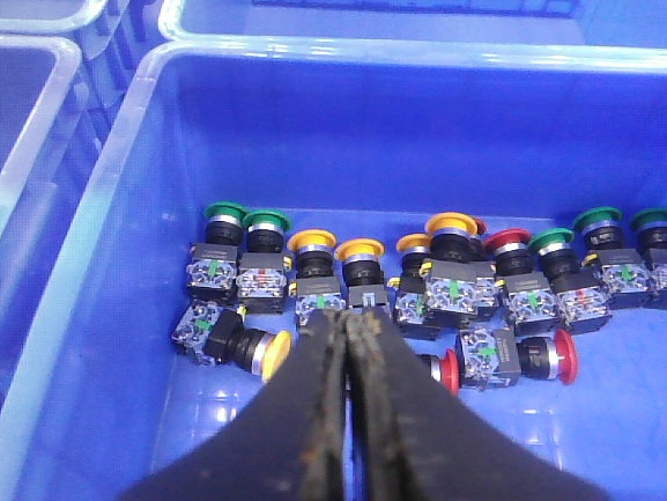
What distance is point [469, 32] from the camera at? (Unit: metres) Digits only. 0.656
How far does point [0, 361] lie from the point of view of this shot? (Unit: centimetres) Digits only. 28.4
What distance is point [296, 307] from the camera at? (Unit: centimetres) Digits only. 40.9
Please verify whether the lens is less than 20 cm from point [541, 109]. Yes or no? No
